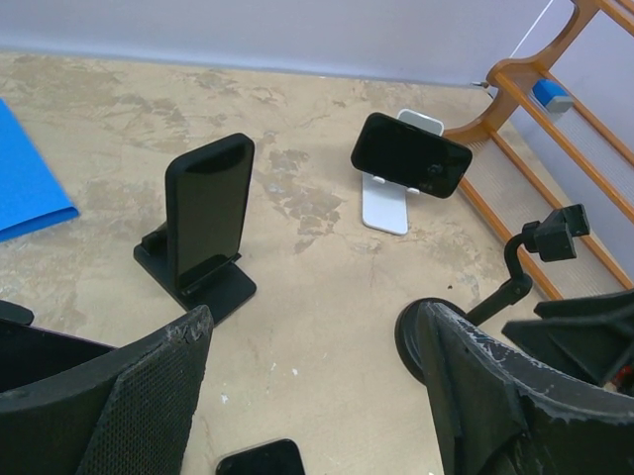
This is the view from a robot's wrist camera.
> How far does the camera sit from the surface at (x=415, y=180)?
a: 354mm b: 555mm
b: 555mm
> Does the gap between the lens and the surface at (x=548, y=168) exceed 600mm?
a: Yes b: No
a: Yes
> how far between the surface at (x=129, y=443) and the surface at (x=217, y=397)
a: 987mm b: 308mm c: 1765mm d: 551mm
b: 308mm
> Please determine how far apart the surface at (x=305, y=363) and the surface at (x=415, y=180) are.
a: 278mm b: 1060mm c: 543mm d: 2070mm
a: 278mm
